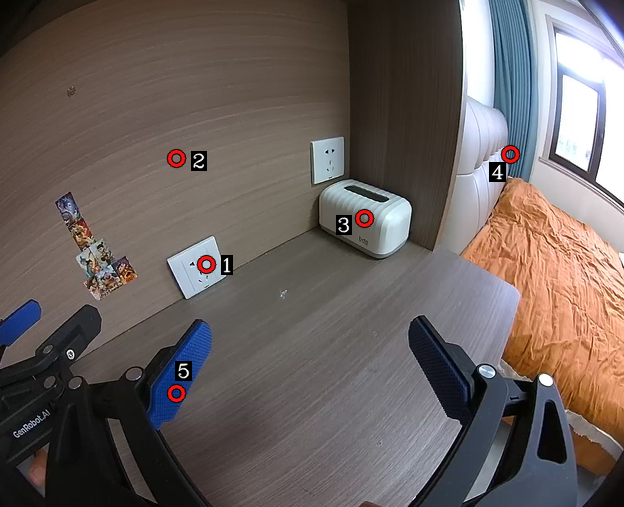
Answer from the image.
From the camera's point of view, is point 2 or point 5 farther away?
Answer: Point 2.
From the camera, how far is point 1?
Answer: About 0.371 m.
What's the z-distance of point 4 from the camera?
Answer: About 1.460 m.
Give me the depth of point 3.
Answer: About 0.409 m.
